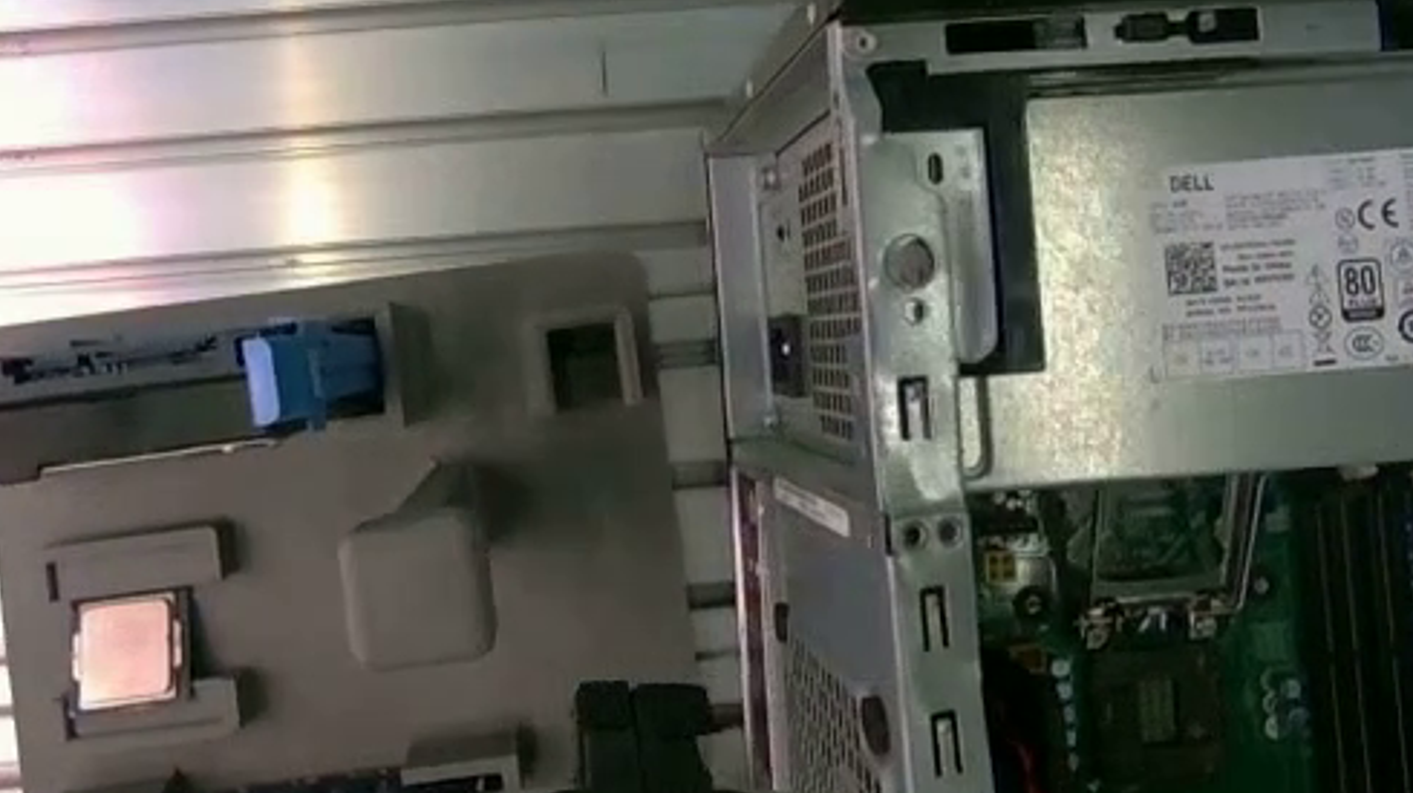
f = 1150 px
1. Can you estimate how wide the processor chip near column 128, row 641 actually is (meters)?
0.034 m
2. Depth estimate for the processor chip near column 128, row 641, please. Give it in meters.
0.355 m
